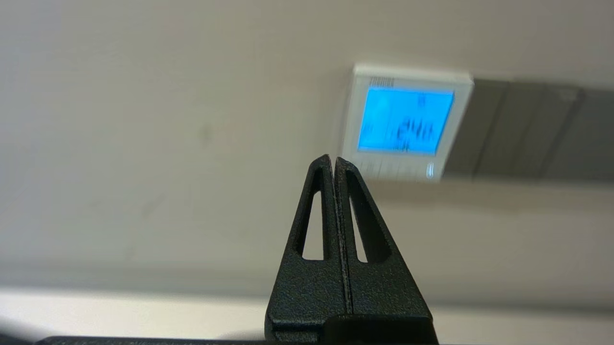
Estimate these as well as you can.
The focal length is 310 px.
What's the depth to point x=64, y=261? (Unit: mm) Answer in a sentence. Relative to the camera, point x=64, y=261 sits at a depth of 338 mm.
What's the camera depth reading for point x=556, y=231? (Unit: mm) Answer in a sentence. Looking through the camera, point x=556, y=231 is about 316 mm away.
Point x=613, y=214 is how far from the camera? (Unit: mm) Answer in a sentence. The distance between the lens and point x=613, y=214 is 303 mm.
Distance, point x=57, y=42 to point x=33, y=304? (Unit: mm) Answer in a sentence. Taking depth into account, point x=57, y=42 and point x=33, y=304 are 271 mm apart.
